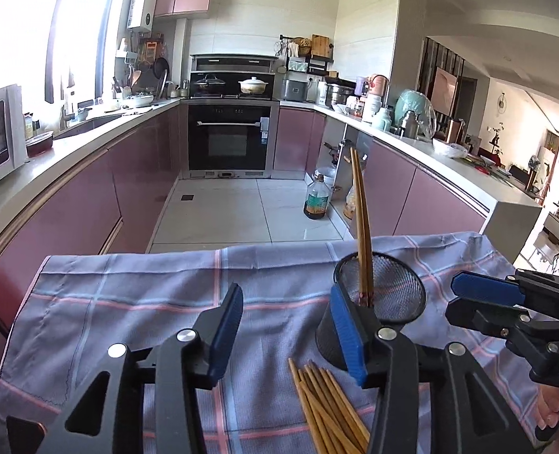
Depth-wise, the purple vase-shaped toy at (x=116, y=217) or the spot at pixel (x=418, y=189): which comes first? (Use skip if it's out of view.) skip
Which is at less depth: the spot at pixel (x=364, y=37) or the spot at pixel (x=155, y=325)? spot at pixel (x=155, y=325)
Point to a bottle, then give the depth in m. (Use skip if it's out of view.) (x=316, y=200), 1.82 m
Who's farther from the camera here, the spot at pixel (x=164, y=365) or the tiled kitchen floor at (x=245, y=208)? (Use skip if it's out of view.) tiled kitchen floor at (x=245, y=208)
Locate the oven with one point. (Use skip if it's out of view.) (x=229, y=137)
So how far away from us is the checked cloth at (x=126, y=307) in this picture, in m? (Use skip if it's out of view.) 0.24
